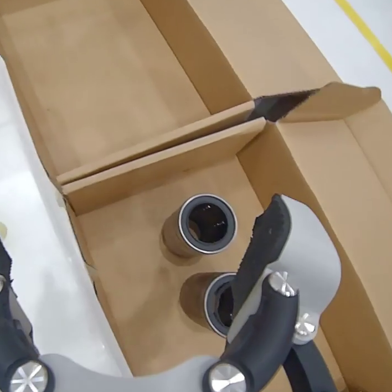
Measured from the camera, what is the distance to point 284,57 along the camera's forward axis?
391 millimetres

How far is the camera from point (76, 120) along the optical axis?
0.951ft

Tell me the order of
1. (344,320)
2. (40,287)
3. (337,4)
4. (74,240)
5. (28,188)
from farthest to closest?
(337,4)
(344,320)
(28,188)
(40,287)
(74,240)

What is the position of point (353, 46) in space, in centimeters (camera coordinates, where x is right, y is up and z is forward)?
(81.6, 77.7, 150.7)

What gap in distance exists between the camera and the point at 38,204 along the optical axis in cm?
25.6

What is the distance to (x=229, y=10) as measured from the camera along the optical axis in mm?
349

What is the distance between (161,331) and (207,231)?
0.11m

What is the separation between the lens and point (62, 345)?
23.0cm

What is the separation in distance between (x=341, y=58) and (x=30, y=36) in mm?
1546

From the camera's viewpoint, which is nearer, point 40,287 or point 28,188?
point 40,287

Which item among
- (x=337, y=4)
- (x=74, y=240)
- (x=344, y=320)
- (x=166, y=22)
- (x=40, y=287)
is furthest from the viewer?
(x=337, y=4)

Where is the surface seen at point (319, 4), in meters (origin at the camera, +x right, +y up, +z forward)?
(0.667, 1.037, 1.533)

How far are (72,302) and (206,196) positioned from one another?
6.61 inches

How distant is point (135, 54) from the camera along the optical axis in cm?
33.7

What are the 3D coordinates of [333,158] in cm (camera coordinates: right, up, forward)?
(15.7, 4.4, 33.9)

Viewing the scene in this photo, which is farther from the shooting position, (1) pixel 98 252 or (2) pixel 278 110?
(2) pixel 278 110

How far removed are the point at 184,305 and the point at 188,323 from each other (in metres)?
0.02

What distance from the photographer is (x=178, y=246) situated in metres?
0.24

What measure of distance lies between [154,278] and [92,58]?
0.915 feet

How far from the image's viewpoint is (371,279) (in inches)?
10.76

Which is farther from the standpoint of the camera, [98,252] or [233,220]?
[98,252]

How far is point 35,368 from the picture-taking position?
5.1 cm

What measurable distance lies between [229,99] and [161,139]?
0.11m
